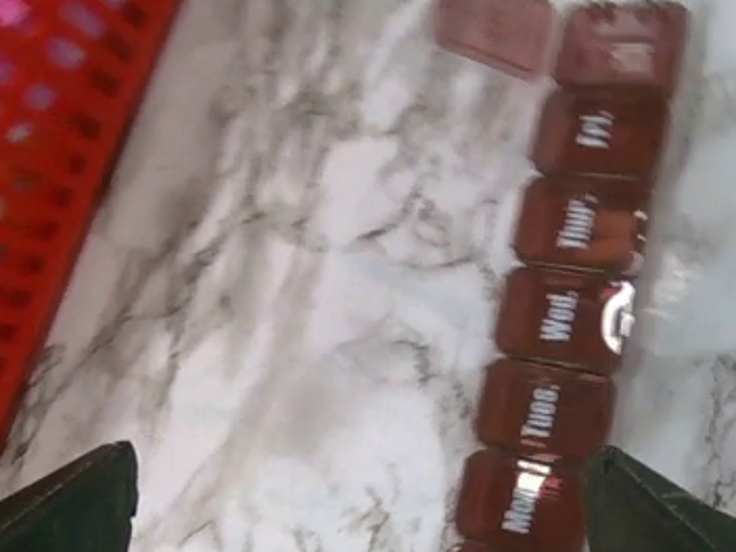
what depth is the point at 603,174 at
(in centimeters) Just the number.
24.6
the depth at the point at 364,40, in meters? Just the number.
0.318
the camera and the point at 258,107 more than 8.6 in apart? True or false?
True
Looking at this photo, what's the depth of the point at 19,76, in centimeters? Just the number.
28.9
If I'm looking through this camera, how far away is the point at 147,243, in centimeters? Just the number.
33.7
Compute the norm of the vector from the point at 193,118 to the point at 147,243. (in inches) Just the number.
2.1
